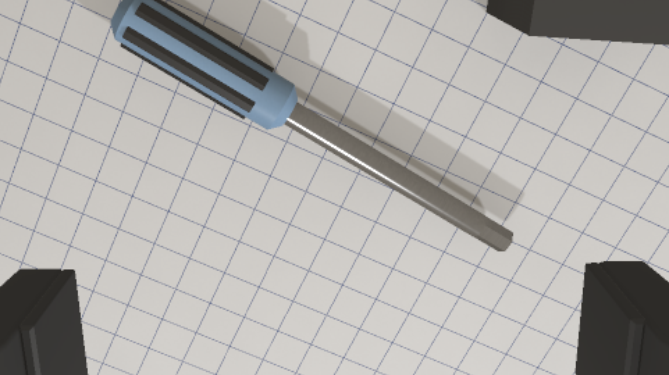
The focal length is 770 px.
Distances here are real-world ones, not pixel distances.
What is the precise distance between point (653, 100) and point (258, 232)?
0.401ft

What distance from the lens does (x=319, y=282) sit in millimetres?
243

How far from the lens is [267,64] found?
21.3 centimetres

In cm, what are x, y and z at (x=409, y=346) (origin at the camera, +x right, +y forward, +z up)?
(2.4, 25.1, -5.2)

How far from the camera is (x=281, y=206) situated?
0.768 ft

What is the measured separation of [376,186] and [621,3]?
8.8 cm

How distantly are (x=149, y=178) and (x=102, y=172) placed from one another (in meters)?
0.014

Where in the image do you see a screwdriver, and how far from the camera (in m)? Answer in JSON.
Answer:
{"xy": [273, 102], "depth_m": 0.208}

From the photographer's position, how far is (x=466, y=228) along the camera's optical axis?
226mm

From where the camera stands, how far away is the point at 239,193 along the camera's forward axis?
0.762 feet

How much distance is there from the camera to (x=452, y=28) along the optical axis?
0.218 metres

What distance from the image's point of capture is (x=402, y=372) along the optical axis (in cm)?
25.5

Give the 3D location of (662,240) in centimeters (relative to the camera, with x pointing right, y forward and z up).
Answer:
(10.1, 24.1, -1.6)

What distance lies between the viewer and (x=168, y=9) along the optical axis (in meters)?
0.205

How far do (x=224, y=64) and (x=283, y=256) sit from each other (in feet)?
0.217
